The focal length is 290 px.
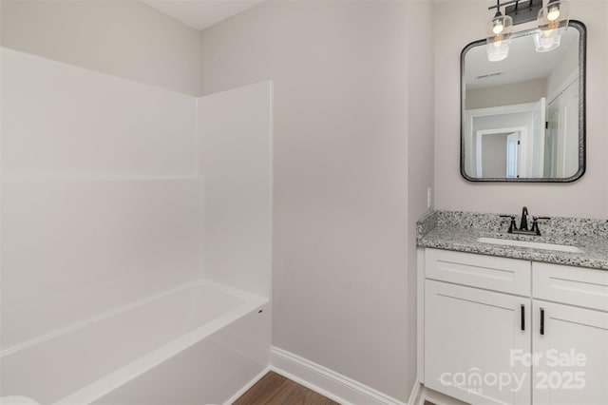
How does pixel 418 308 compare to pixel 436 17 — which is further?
pixel 436 17

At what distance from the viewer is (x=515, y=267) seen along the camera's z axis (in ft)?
4.80

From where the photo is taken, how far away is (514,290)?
147cm

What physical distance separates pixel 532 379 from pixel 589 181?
1.19m

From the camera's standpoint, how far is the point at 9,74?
1.48 meters

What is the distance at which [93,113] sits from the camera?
180 cm

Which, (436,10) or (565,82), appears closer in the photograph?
(565,82)

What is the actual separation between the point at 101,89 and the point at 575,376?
2.97 m

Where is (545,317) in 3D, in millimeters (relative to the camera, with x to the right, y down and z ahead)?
(1150, 544, 1401)

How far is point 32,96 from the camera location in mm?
1562

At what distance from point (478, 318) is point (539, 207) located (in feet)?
2.91

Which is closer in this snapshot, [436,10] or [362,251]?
[362,251]

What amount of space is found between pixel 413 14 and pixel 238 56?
124 centimetres

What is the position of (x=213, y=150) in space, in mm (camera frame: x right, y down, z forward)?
(-724, -413, 2352)

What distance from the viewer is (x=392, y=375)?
158cm

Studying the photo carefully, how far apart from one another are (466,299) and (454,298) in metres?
0.06

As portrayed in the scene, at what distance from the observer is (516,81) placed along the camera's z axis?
1932 millimetres

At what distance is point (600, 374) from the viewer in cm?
132

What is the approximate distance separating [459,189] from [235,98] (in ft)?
5.82

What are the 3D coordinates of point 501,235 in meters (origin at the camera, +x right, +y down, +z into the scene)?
(1.25, 0.21, 1.86)

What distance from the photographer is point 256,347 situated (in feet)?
6.34
